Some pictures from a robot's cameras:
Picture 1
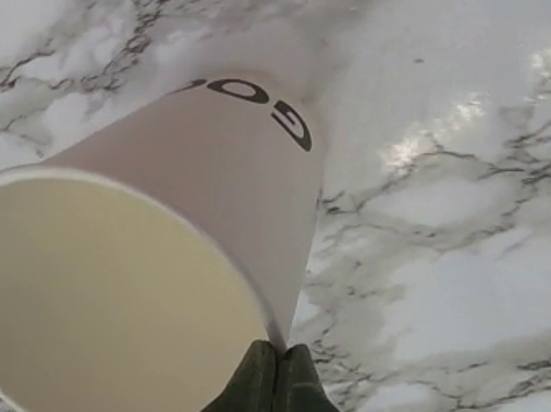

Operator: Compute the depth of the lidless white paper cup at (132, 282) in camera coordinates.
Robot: 19.2 cm
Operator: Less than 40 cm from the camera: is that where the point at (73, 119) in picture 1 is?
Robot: Yes
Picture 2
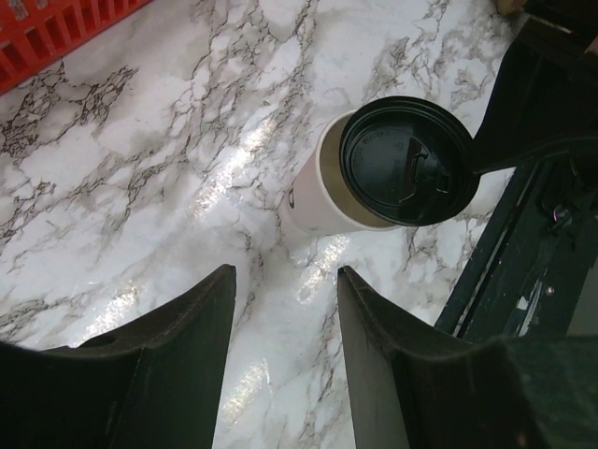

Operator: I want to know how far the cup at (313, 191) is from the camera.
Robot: 25.8 cm
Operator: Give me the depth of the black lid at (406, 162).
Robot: 23.1 cm
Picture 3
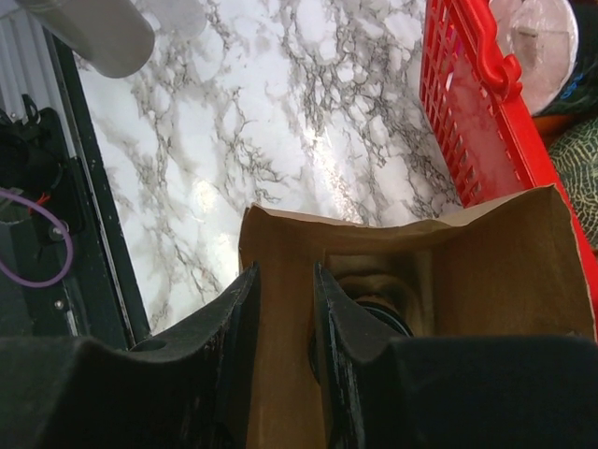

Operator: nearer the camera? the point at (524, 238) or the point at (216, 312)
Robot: The point at (216, 312)
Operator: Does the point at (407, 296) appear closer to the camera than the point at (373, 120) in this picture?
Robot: Yes
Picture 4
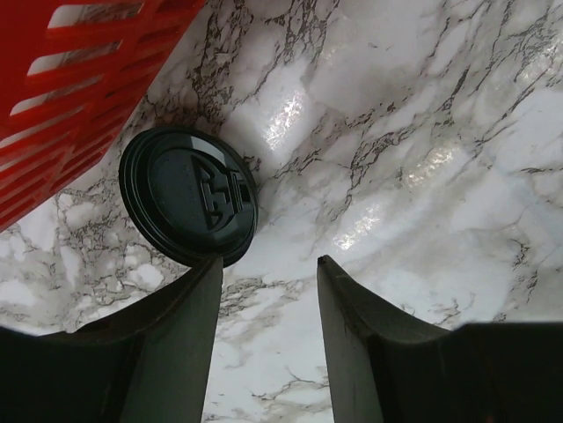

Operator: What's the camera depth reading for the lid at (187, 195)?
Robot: 21.8 cm
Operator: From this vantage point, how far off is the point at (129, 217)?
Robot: 24.5 cm
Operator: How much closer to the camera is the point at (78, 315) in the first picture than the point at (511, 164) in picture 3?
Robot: 6.5 cm
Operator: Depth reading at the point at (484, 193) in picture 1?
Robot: 23.5 cm
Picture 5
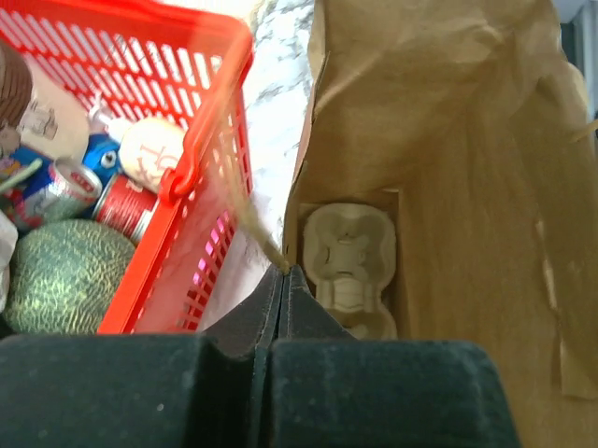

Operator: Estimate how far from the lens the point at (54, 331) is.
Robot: 30.2 cm
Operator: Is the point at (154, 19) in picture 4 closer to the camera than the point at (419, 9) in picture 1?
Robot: Yes
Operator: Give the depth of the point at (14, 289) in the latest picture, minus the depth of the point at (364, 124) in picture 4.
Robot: 11.4 cm
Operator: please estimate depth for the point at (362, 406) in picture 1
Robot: 30.5 cm
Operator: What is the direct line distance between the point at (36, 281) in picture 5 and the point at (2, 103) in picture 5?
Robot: 14.9 cm
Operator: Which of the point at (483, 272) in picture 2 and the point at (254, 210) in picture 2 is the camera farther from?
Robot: The point at (483, 272) in picture 2
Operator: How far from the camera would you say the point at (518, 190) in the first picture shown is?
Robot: 23.1 cm
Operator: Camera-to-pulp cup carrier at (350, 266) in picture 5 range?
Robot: 40.3 cm
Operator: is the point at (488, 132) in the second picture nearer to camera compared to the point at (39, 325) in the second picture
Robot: Yes
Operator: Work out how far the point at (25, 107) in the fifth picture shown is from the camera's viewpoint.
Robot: 31.6 cm
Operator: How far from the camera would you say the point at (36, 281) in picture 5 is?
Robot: 29.4 cm
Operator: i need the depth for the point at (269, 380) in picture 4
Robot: 29.6 cm
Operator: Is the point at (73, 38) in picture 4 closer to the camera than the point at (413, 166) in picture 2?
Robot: Yes
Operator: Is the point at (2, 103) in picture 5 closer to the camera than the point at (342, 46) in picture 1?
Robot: No
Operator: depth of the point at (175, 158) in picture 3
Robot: 50.3 cm
